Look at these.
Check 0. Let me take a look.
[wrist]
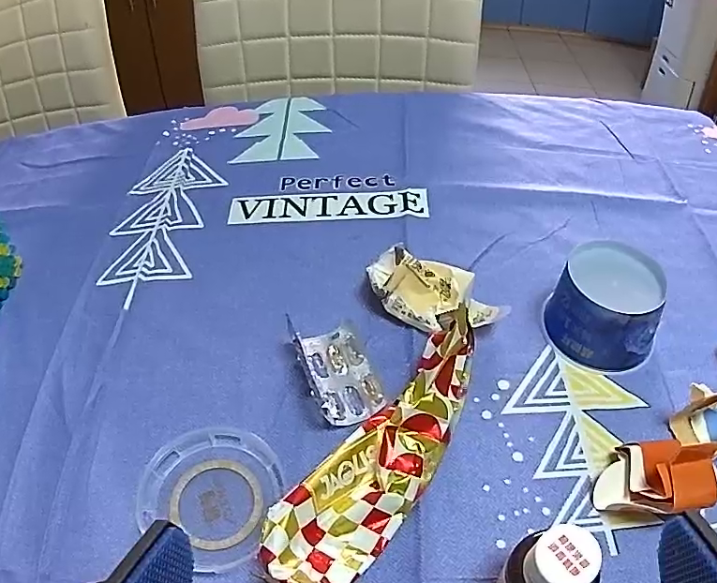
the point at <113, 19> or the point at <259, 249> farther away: the point at <113, 19>
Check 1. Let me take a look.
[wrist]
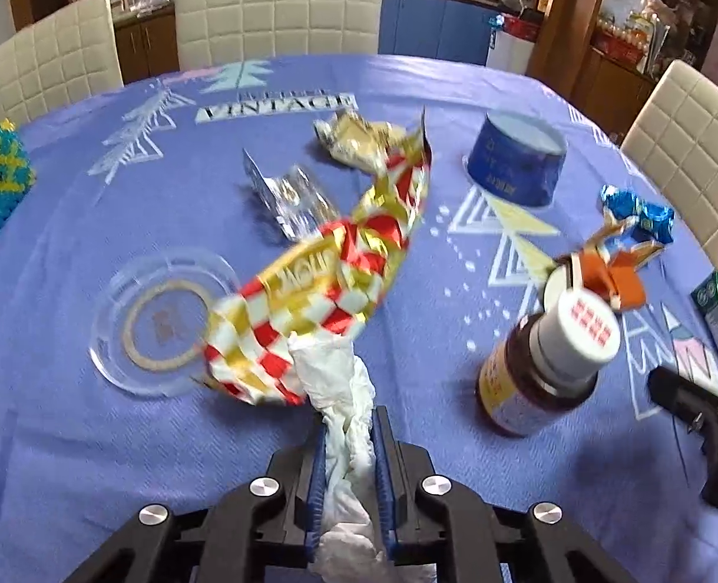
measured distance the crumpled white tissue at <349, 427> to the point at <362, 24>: 71 cm
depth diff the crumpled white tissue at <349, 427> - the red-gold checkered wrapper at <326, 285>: -7 cm
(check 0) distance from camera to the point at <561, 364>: 36 cm
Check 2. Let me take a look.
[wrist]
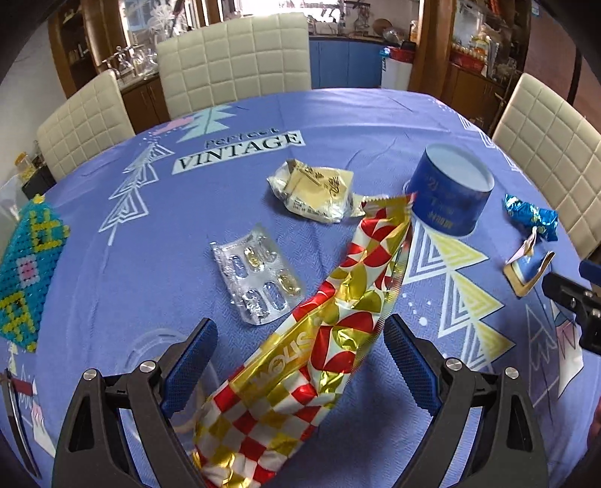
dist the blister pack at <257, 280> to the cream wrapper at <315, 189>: 8 cm
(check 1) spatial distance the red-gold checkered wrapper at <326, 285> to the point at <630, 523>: 21 cm
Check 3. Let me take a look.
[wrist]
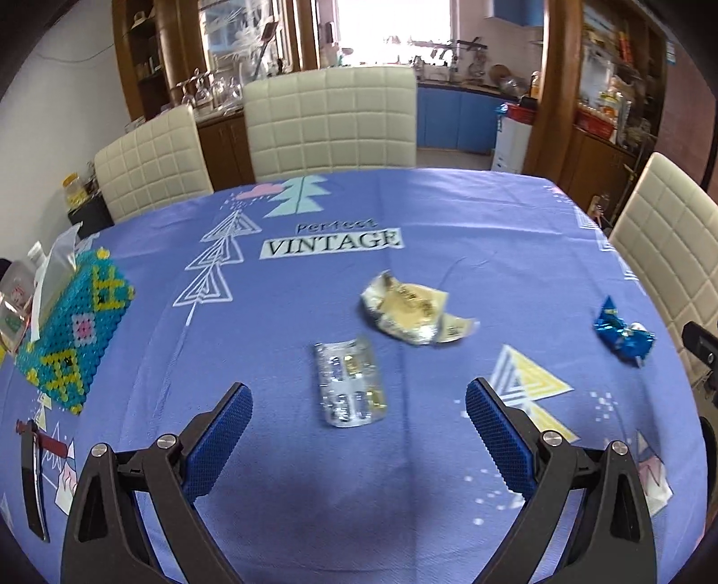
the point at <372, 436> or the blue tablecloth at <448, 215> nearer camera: the point at <372, 436>
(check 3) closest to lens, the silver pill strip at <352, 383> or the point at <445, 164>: the silver pill strip at <352, 383>
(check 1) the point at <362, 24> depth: 56 cm
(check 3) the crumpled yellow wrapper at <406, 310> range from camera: 23 cm
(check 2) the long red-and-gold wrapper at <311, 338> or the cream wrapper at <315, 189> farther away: the cream wrapper
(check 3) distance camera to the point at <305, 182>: 44 cm
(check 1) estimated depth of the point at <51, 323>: 17 cm
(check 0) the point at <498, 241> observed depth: 45 cm
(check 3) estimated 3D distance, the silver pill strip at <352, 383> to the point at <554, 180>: 194 cm
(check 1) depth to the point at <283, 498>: 7 cm
